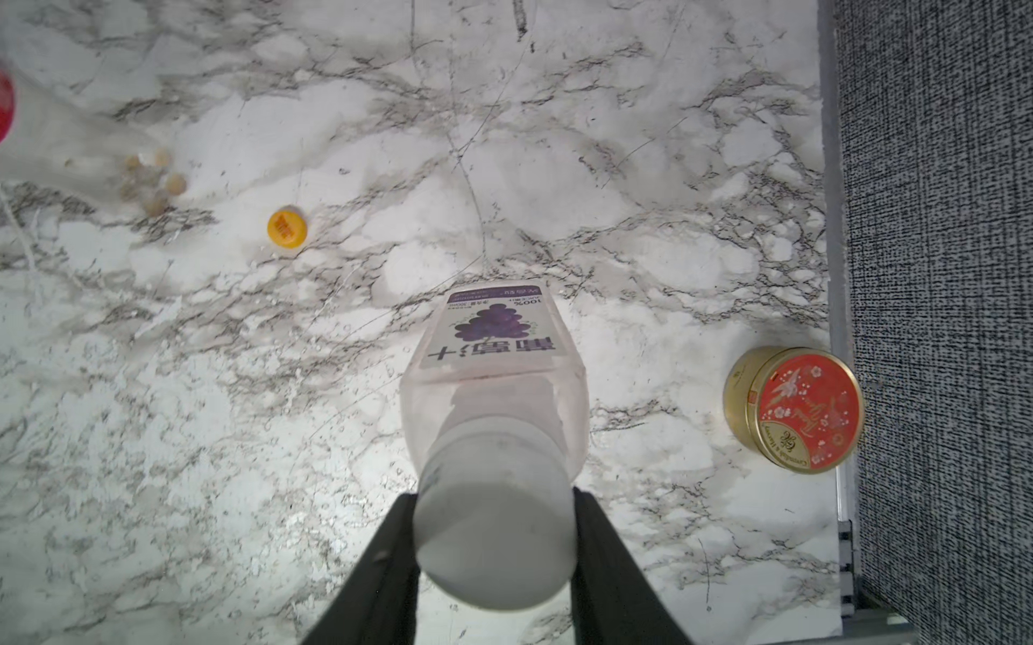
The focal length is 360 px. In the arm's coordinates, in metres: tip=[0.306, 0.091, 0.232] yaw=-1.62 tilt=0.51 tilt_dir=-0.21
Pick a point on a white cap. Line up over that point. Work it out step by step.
White cap: at (496, 536)
Spot straight below the gripper: (505, 519)
Offset right in the image ≈ -0.003 m
Offset up in the image ≈ 0.006 m (measured parallel to the ground, though from here the point appears below the landing spot)
Image right, in the arm's axes = (cos(yaw), sin(yaw)) = (cos(-1.62), sin(-1.62)) = (-0.049, -0.999)
Image up, in the arm's axes = (-sin(yaw), cos(yaw)) = (0.999, -0.049)
Move = offset right × image right + offset up × image up = -0.003 × (-0.049, -0.999) + 0.006 × (0.999, -0.049) = (0.006, 0.003) m
Goal = tip + move = (0.306, 0.091) + (0.006, 0.003) = (0.312, 0.094) m
Distance to move = √(0.006² + 0.003²) = 0.007 m
Lined up already (within 0.02 m)? 0.007 < 0.02, so yes
